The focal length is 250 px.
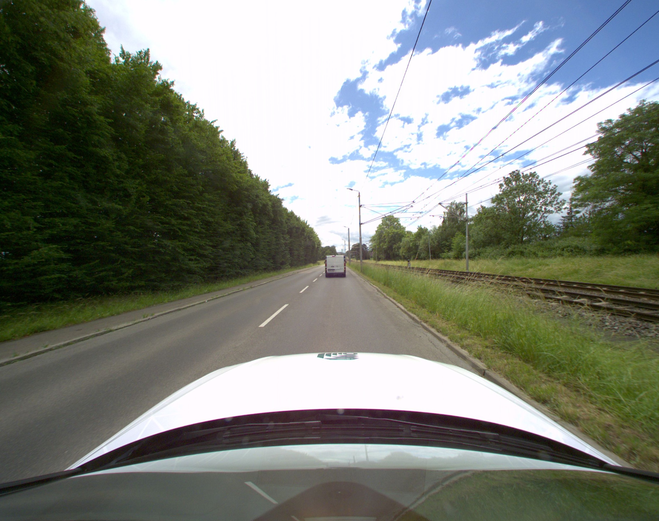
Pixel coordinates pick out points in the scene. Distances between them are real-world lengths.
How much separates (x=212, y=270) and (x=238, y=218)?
215 inches

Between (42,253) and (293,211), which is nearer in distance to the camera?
(42,253)

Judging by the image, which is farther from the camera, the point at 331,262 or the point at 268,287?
the point at 331,262

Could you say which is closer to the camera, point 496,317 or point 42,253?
point 496,317

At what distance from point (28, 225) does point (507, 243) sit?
154 feet

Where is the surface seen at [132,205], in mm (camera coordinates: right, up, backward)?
(-8846, 2337, -10833)

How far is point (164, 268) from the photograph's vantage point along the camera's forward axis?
13596 mm

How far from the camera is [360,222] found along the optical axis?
2658cm

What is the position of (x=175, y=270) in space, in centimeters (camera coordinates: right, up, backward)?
(-869, -62, -1352)

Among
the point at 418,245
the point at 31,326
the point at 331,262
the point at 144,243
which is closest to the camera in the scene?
the point at 31,326

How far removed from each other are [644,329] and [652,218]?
29.0 meters

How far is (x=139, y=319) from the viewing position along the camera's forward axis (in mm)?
7006

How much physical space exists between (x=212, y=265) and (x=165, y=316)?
1091cm

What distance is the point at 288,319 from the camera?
644 centimetres

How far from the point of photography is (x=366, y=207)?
2736cm

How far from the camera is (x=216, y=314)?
740 centimetres

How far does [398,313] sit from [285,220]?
138 feet

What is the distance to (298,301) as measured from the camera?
9267 mm

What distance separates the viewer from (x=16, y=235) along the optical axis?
25.3 feet

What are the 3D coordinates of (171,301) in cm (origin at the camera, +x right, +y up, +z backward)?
(-715, -182, -1085)

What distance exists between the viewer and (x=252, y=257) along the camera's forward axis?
2615cm

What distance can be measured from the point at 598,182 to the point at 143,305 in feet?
135

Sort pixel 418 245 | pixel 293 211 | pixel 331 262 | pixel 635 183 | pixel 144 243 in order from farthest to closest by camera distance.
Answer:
pixel 418 245 > pixel 293 211 > pixel 635 183 > pixel 331 262 > pixel 144 243
